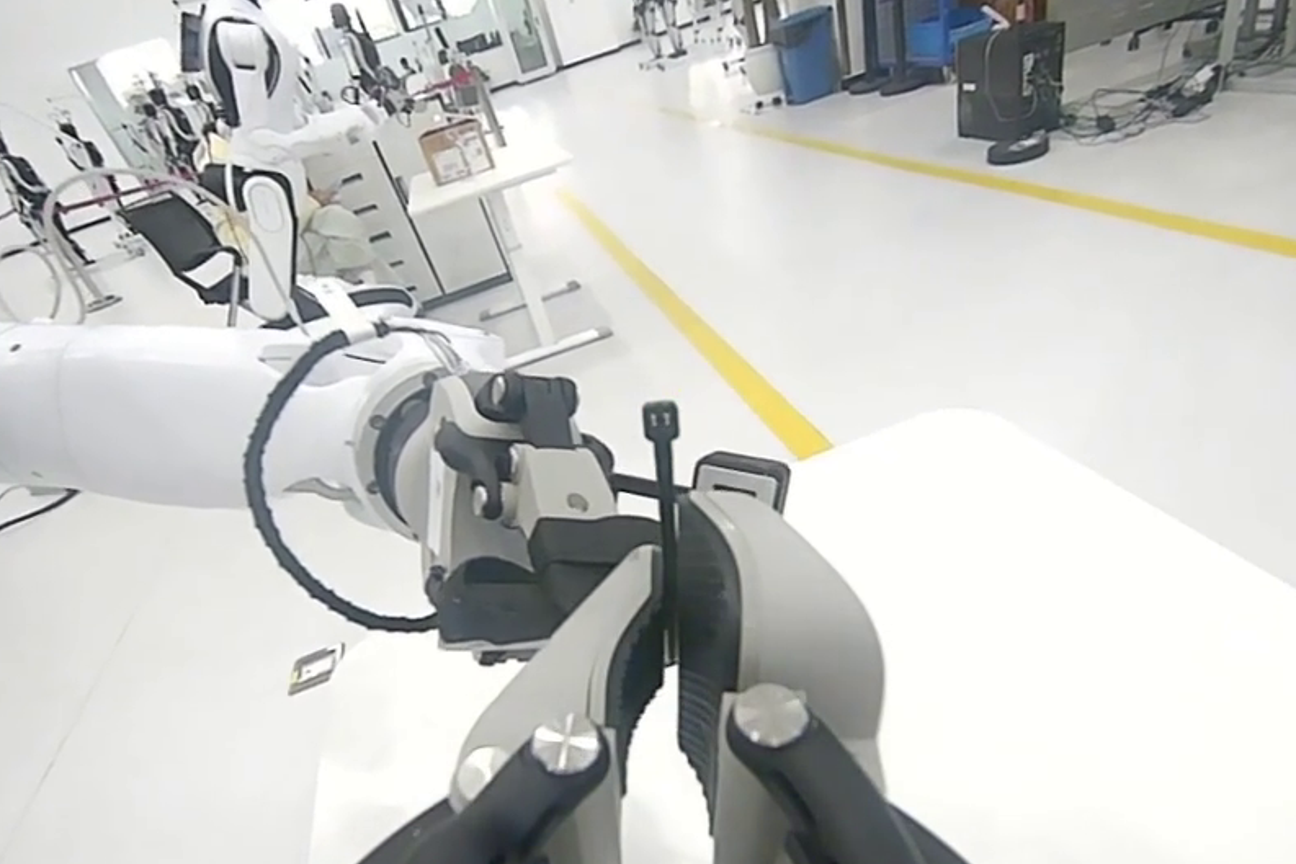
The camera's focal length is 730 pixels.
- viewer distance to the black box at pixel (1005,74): 312.1 centimeters
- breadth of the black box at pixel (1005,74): 43.7 centimeters
